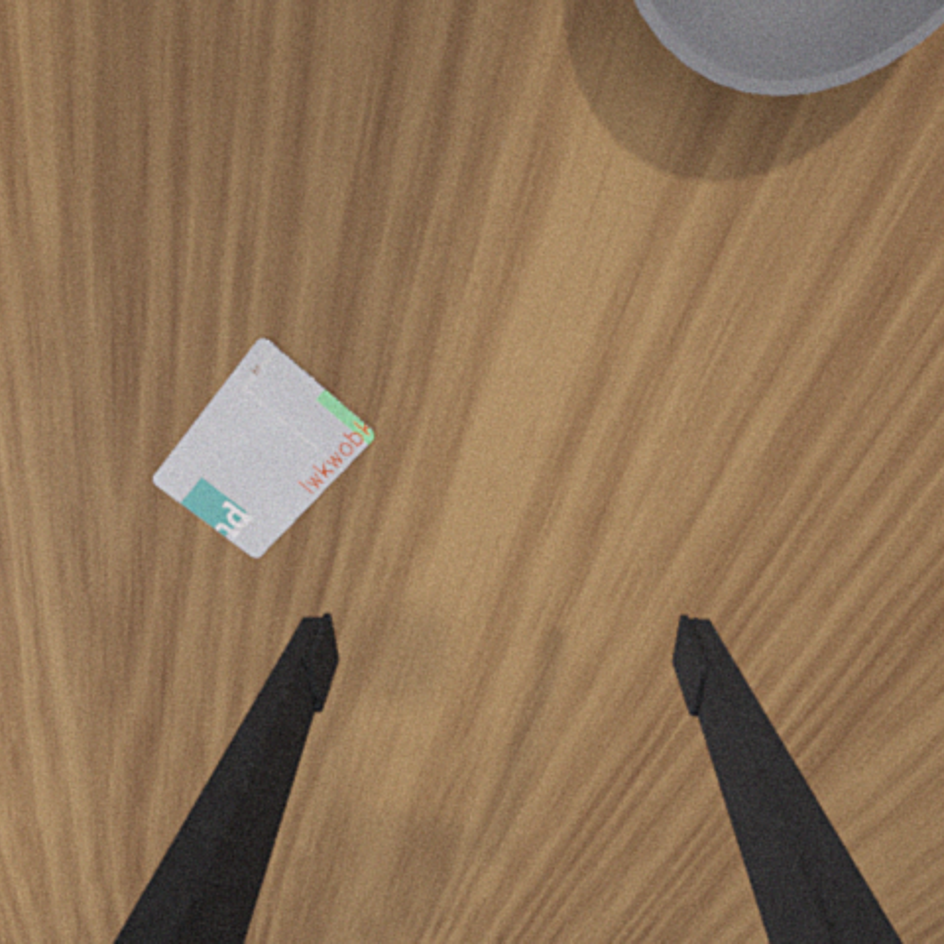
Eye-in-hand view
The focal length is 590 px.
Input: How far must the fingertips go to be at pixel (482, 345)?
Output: Approximately 0.105 meters.
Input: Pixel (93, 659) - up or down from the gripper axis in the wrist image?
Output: Should be down.
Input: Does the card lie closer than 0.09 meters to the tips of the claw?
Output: no
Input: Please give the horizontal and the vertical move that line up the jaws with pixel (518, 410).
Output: 0.005 meters to the right and 0.022 meters up should do it.
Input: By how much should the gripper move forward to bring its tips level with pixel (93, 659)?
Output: Around 0.106 meters forward.
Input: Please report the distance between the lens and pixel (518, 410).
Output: I'd say 0.216 meters.
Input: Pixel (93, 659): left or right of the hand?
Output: Left, no doubt.
